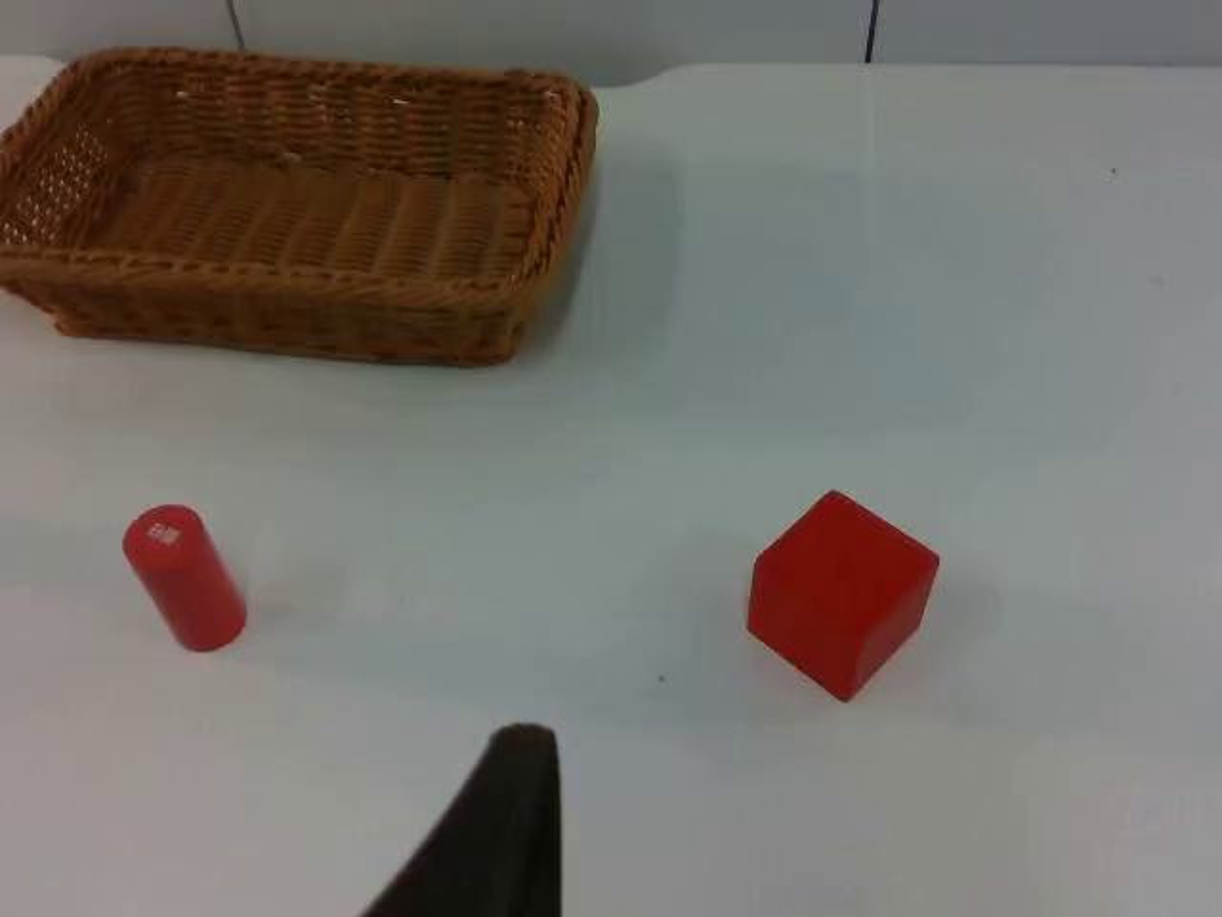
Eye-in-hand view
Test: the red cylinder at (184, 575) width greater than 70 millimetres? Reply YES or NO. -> NO
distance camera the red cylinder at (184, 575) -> 433 millimetres
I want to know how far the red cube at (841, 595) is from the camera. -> 416 millimetres
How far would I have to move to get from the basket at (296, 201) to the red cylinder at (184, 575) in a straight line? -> 301 millimetres
